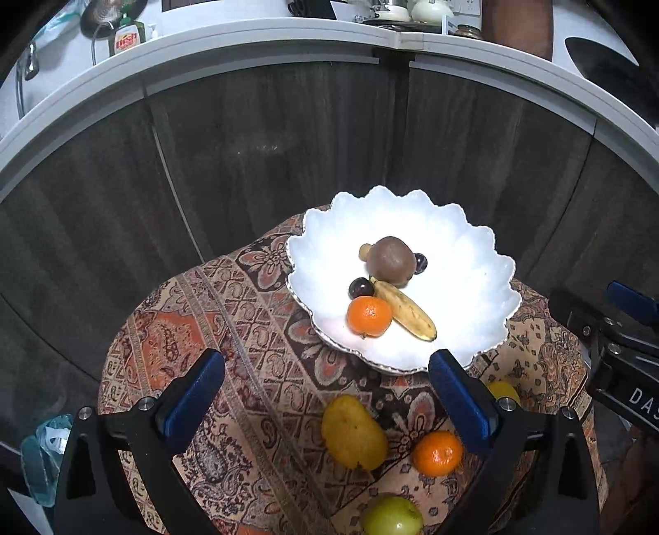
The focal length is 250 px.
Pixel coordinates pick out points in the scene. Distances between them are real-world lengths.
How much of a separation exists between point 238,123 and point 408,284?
33.1 centimetres

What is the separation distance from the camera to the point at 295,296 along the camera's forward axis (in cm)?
24.0

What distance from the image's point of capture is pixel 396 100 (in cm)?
41.3

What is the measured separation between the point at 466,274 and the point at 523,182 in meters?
0.190

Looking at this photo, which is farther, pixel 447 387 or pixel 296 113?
pixel 296 113

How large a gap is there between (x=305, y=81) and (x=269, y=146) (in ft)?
0.407

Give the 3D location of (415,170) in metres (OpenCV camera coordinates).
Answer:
(0.187, -0.227, 0.474)

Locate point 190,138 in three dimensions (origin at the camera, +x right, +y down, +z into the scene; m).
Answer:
(-0.187, -0.194, 0.273)

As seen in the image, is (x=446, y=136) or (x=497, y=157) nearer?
(x=497, y=157)

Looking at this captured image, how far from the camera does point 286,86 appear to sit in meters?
0.297

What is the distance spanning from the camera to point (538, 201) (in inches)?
11.08

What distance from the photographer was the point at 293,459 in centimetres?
19.2

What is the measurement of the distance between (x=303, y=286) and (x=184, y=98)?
0.294m

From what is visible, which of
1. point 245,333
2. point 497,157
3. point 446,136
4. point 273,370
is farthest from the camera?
point 446,136

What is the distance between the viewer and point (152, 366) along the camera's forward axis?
24.5 centimetres

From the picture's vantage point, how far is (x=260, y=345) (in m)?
0.273

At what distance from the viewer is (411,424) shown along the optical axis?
8.32 inches

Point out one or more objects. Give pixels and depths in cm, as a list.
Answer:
- brown fruit [391, 261]: 29.2 cm
- white bowl [466, 247]: 32.6 cm
- patterned cloth [231, 329]: 28.6 cm
- mango [353, 432]: 18.4 cm
- tangerine [369, 316]: 24.6 cm
- banana [406, 310]: 26.4 cm
